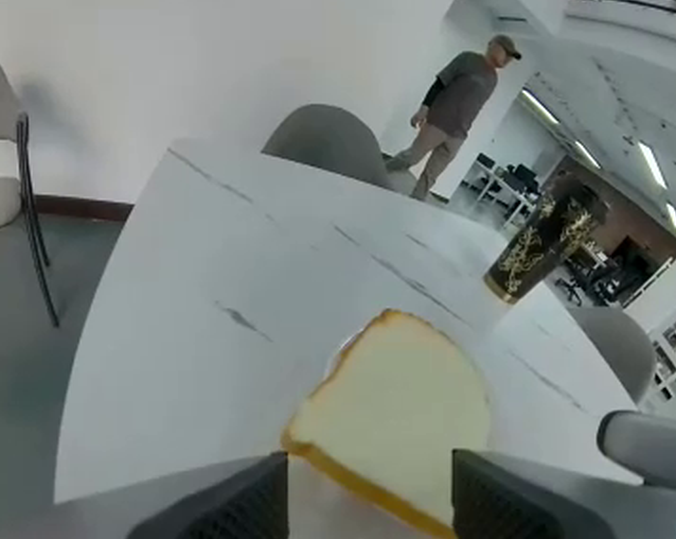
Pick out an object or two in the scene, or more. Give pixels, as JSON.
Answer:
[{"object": "bread", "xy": [398, 413]}]

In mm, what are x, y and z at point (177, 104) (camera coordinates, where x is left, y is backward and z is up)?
(639, -1015, 656)

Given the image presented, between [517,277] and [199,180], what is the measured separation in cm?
41.4

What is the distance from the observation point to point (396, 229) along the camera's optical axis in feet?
1.30

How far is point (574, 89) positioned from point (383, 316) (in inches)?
185.90

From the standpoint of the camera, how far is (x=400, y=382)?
0.16 meters

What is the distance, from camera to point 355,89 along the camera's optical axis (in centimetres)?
112.1

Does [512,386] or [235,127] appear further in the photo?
[235,127]

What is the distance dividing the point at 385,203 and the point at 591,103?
4.49 m

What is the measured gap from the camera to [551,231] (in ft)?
0.99

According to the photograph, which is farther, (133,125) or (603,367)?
(133,125)

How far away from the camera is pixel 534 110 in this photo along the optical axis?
392.6cm

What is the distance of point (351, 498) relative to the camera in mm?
126

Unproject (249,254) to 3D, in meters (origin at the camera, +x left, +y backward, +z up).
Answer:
(0.076, -0.243, 0.014)

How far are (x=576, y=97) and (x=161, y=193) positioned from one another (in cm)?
492.6

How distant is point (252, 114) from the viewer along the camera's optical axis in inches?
43.73

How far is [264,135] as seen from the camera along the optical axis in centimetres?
117.6

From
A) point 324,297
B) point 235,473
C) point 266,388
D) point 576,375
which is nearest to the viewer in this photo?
point 235,473
